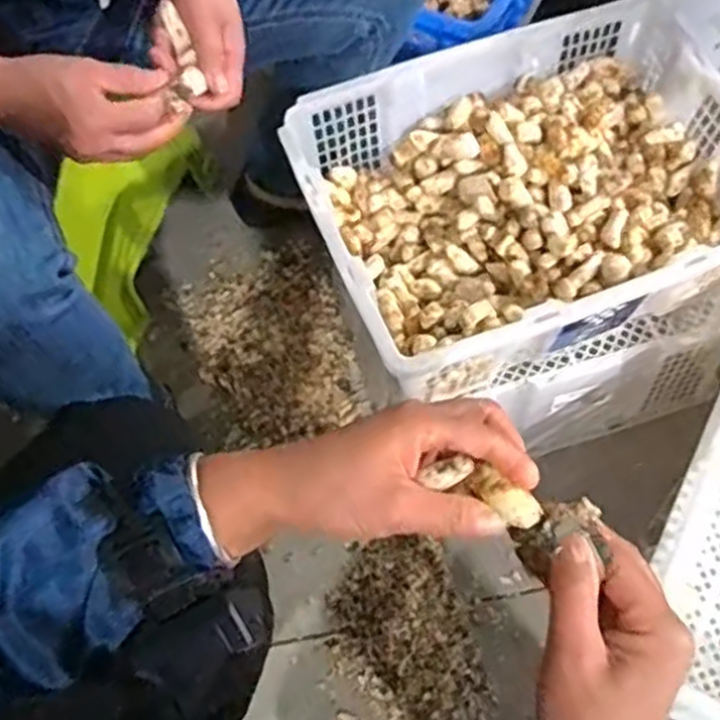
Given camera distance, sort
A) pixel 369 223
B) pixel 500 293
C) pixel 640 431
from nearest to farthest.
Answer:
pixel 500 293
pixel 369 223
pixel 640 431

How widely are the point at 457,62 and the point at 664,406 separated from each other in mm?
519

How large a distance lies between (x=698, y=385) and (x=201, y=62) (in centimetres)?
71.6

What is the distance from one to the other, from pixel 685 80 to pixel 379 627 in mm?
740

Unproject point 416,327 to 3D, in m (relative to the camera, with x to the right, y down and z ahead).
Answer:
(0.061, -0.034, 0.795)

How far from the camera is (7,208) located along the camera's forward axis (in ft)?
1.939

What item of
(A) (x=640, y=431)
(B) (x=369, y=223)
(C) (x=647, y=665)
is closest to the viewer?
(C) (x=647, y=665)

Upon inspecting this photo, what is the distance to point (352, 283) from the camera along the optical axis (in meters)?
0.740

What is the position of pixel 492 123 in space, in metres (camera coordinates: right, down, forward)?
(0.150, -0.266, 0.850)

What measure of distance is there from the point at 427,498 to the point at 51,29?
58.0cm

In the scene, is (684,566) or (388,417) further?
(684,566)

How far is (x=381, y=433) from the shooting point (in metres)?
0.377

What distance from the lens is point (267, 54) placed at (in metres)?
0.814

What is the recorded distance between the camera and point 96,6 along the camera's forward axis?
2.399 ft

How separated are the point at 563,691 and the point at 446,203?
2.171 ft

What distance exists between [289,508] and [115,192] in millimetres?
729

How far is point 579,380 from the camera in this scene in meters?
0.875

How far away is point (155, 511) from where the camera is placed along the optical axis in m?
0.381

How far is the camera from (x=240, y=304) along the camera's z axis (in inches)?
43.60

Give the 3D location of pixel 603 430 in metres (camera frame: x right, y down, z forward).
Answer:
(0.333, 0.096, 1.006)

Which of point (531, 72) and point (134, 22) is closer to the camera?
point (134, 22)

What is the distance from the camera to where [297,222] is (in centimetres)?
115.4

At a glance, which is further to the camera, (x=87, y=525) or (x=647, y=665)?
(x=87, y=525)
